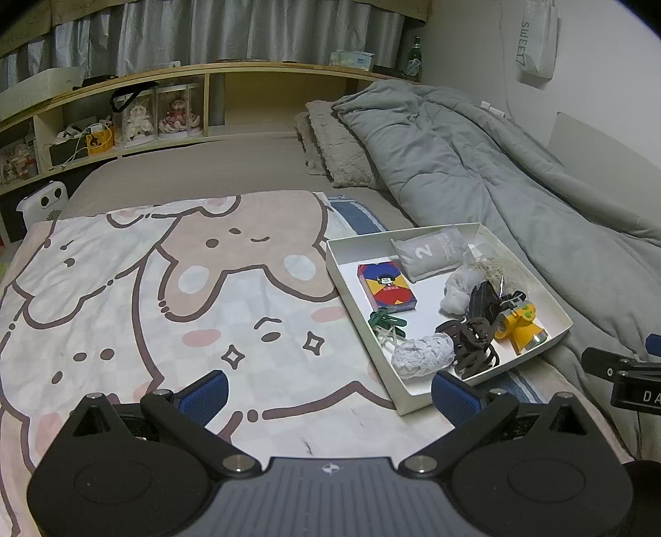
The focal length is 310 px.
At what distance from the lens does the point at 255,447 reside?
26.4 centimetres

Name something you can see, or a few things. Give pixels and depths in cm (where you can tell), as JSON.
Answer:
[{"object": "cartoon-print blanket", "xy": [165, 289], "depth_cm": 40.3}, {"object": "yellow headlamp", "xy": [521, 326], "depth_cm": 36.7}, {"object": "white lace scrunchie", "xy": [421, 355]}, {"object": "colourful card box", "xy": [386, 286], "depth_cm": 43.2}, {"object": "wooden shelf", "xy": [215, 103]}, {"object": "white cardboard tray", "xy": [342, 264]}]

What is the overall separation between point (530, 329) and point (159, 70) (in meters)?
1.239

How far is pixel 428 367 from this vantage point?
1.071 feet

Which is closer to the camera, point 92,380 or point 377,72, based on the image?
point 92,380

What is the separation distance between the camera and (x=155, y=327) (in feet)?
1.152

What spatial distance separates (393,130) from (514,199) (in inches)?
14.89

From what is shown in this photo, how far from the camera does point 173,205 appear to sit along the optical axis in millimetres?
569

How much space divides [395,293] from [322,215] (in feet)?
0.833

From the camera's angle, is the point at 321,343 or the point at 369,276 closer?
the point at 321,343

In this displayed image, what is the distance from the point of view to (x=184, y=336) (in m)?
0.352

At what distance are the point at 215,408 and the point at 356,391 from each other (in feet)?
0.760

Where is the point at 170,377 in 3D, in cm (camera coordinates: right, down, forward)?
(-17.7, 8.5, 30.2)

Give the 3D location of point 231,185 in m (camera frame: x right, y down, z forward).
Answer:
(-0.253, -0.296, 0.721)

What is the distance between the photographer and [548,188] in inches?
24.66

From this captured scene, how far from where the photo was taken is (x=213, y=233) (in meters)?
0.520

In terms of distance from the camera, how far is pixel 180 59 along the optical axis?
893 millimetres

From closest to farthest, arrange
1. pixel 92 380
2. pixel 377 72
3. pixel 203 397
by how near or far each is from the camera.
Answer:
pixel 203 397, pixel 92 380, pixel 377 72
